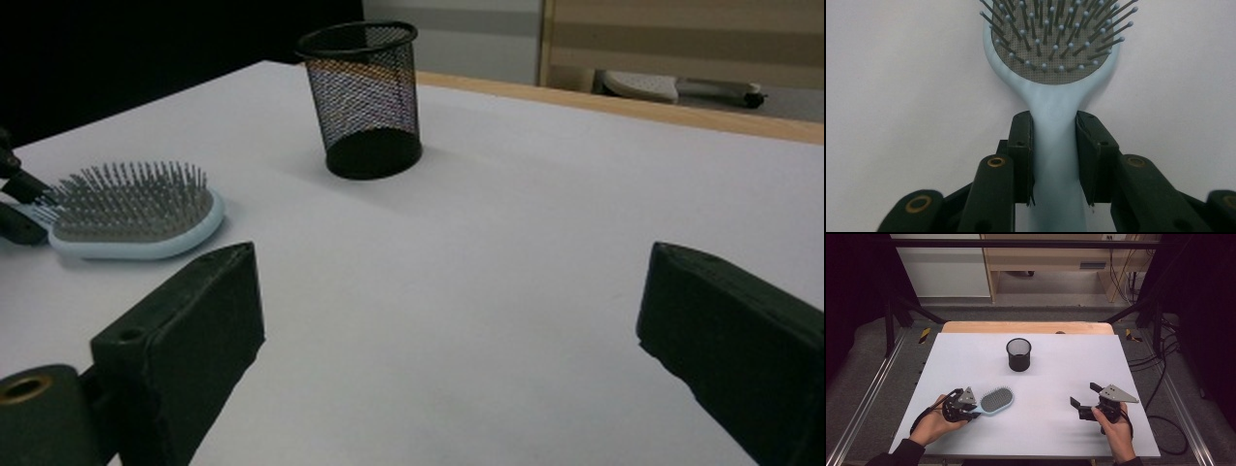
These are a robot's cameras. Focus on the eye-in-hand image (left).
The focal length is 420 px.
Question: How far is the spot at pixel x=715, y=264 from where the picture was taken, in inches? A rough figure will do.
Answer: 3 in

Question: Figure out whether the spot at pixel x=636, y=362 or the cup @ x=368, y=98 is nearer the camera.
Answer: The spot at pixel x=636, y=362

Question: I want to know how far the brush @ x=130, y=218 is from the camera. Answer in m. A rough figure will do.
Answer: 0.27 m

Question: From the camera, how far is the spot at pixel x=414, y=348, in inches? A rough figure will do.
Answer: 8 in

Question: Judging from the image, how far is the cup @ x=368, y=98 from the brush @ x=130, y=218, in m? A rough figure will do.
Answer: 0.18 m

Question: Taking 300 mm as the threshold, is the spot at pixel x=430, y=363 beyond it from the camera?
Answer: No

